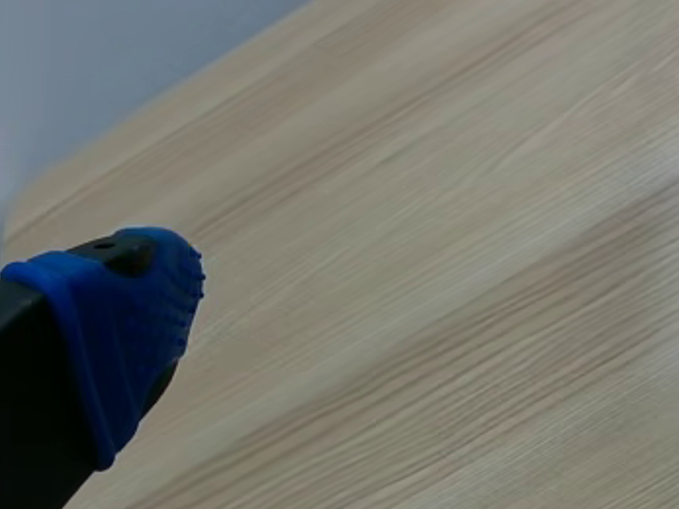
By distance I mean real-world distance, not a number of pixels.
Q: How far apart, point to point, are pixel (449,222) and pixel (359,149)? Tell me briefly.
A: approx 11 centimetres
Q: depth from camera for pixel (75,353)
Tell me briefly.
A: Around 9 centimetres.
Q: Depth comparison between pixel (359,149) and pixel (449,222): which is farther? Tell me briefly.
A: Pixel (359,149), by depth.
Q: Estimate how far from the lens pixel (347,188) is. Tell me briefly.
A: 49 centimetres or so.
